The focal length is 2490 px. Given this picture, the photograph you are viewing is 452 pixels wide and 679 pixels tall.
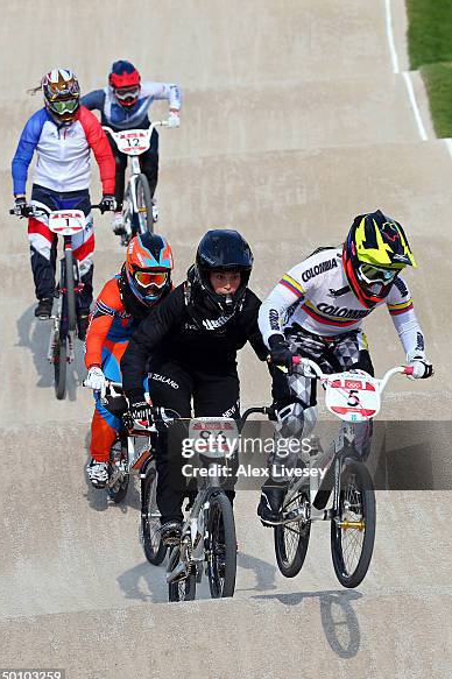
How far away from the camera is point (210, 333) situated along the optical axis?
15.6m

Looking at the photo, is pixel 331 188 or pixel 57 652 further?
pixel 331 188

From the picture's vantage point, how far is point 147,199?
27.5 m

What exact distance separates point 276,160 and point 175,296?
19.5m

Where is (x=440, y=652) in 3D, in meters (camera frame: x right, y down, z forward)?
(1.24, 1.80, 14.29)

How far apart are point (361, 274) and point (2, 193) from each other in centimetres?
1925

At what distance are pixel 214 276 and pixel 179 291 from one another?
726mm

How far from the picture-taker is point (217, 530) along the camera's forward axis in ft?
49.3

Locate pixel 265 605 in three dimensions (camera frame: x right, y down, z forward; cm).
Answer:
(23, 157, 1469)

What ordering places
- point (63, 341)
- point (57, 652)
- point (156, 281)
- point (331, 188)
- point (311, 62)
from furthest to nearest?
1. point (311, 62)
2. point (331, 188)
3. point (63, 341)
4. point (156, 281)
5. point (57, 652)

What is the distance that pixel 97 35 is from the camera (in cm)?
4583

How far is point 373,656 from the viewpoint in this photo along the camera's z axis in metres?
14.2

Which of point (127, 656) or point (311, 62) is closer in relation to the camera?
point (127, 656)

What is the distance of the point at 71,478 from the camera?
21.3m

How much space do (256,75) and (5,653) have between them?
30.2 metres

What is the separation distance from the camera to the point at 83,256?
80.1 feet

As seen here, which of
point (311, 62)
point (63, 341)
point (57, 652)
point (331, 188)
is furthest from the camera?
point (311, 62)

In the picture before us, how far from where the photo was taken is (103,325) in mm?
18405

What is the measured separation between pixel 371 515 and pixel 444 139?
2182 cm

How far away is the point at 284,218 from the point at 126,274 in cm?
1474

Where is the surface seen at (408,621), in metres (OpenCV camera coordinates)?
(1.06, 1.65, 14.52)

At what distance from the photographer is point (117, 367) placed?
1934 centimetres

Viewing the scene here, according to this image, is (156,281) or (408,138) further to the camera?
(408,138)
